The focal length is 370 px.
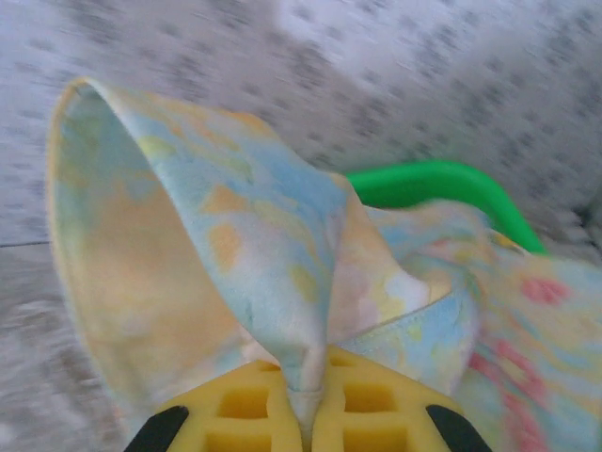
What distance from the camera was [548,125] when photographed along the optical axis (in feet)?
1.30

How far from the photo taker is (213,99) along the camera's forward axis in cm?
36.6

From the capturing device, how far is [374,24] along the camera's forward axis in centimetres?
31.0

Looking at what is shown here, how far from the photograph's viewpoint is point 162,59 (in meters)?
0.33

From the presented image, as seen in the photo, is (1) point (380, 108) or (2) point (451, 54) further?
(1) point (380, 108)

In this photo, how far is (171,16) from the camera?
0.996 feet

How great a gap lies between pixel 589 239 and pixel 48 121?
2.179 feet

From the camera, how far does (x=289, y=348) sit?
70mm

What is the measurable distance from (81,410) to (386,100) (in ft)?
1.51

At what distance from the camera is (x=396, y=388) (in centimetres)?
6.9

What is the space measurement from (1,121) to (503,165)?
56.4 cm

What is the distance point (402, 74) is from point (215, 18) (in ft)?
0.57

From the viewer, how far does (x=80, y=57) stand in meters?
0.33

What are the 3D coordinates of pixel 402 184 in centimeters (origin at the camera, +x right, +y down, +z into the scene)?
(11.5, -4.9, 42.5)

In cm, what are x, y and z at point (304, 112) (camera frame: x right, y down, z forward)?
(0.2, -11.8, 38.0)

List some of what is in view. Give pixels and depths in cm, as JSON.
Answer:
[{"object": "cloth", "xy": [226, 236], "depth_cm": 7.2}]

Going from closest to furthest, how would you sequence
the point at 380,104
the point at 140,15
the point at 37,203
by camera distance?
1. the point at 140,15
2. the point at 380,104
3. the point at 37,203

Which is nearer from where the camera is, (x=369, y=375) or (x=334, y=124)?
(x=369, y=375)
